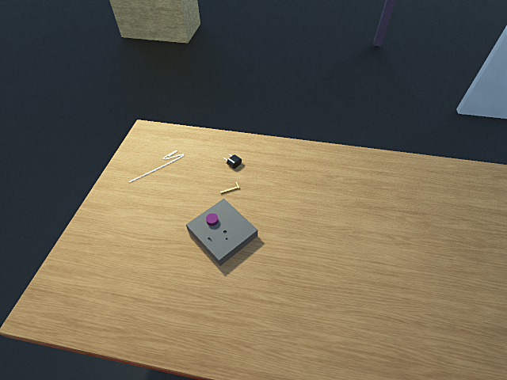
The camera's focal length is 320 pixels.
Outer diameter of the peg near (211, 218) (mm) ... 26
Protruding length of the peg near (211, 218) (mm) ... 12
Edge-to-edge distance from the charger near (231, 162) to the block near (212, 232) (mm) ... 111
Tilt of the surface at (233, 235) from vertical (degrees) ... 90
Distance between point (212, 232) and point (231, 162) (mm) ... 211
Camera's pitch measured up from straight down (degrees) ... 39
